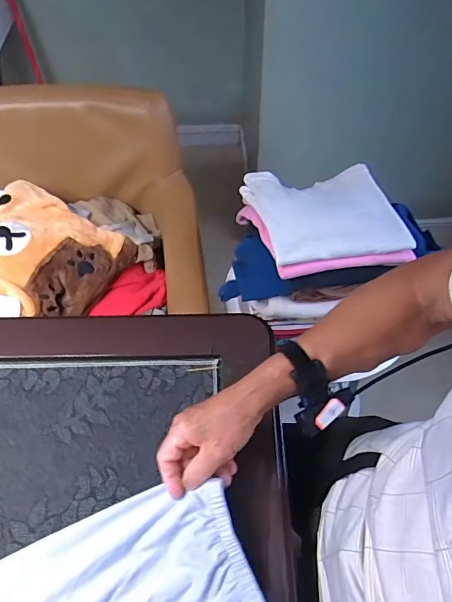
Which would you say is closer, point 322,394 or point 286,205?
point 322,394

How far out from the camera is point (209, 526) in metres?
0.501

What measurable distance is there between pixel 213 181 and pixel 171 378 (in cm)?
132.1

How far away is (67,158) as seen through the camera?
1.155m

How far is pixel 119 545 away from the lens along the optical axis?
503mm

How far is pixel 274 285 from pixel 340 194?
20.8 centimetres

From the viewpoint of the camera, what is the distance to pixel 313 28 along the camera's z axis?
1.015m

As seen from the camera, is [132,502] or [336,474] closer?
[132,502]

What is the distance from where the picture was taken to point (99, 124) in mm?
1064

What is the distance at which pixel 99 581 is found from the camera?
1.621 ft

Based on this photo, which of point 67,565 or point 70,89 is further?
point 70,89

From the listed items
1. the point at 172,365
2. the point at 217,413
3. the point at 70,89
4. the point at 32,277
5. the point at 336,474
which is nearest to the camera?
the point at 217,413

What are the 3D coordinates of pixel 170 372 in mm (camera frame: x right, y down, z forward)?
(-81, 105, 663)

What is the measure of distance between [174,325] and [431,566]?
1.509ft

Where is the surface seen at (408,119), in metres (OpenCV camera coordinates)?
(0.561, -0.561, 1.389)

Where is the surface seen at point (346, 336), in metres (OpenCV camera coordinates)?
(0.132, 0.039, 0.495)

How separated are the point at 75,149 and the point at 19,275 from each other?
394 mm

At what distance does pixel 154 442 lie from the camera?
0.602m

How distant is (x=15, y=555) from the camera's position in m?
0.505

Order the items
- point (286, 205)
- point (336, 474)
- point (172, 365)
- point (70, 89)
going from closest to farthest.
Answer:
point (336, 474) < point (172, 365) < point (286, 205) < point (70, 89)

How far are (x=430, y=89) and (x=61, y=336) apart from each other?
1224 millimetres

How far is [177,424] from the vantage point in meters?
0.499

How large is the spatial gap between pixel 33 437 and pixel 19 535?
0.391 feet
